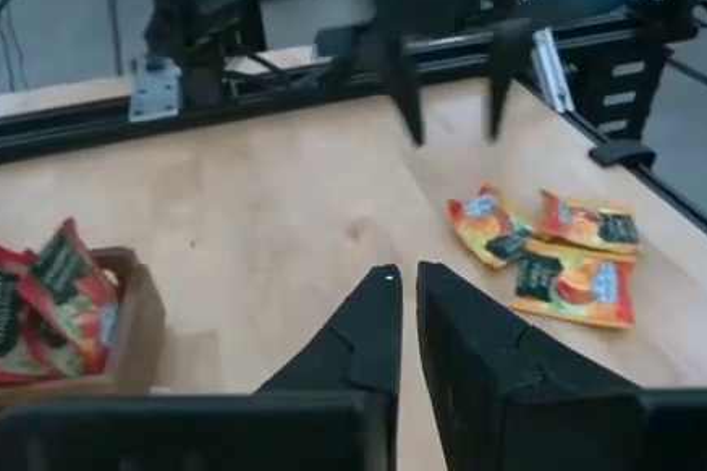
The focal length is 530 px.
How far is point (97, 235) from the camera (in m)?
0.434
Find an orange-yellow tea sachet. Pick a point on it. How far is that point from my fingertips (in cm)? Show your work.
Where the fingertips would meet: at (404, 276), depth ≈ 11.0 cm
Orange-yellow tea sachet: at (594, 225), depth ≈ 40.3 cm
Ahead = object depth - fingertip depth = 40.3 - 11.0 = 29.3 cm
Right of the fingertips ≈ 17.4 cm
Down from the fingertips ≈ 1.3 cm
Distance = sqrt(ahead^2 + right^2 + down^2) = sqrt(29.3^2 + 17.4^2 + 1.3^2) = 34.1 cm
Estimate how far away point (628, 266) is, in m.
0.369
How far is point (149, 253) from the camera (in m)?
0.415
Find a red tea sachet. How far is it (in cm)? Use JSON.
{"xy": [65, 287], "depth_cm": 27.1}
